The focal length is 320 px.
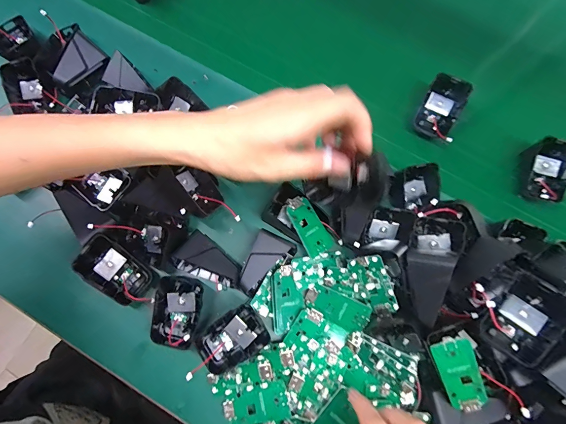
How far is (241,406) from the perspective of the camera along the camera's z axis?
0.306m

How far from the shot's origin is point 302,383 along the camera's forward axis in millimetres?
304

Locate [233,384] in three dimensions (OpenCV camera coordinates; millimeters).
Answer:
(-50, 169, 311)

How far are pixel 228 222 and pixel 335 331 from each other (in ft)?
0.518

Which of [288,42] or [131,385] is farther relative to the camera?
[288,42]

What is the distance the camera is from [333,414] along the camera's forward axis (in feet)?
0.991

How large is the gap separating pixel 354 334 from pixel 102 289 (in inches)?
10.13

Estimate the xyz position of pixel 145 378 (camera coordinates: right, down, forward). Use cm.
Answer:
(-14.0, 16.9, 31.4)

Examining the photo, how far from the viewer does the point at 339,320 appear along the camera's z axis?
1.100 ft

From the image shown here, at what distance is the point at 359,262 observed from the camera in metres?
0.316

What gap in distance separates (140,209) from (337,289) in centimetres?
22.3

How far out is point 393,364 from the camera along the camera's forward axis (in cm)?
30.5

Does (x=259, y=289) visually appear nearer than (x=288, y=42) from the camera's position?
Yes

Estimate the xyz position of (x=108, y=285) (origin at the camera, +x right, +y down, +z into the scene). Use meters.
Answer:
(-0.179, 0.075, 0.312)

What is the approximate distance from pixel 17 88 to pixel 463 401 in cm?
55.4

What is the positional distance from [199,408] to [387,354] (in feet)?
0.613

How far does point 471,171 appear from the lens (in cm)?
89.2

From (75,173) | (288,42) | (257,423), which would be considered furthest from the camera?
(288,42)

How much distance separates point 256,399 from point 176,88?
33.1 centimetres

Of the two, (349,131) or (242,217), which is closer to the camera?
(349,131)

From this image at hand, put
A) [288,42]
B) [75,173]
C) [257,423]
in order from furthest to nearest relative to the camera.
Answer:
[288,42]
[257,423]
[75,173]

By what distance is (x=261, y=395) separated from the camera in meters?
0.307

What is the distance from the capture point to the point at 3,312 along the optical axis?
0.931 m
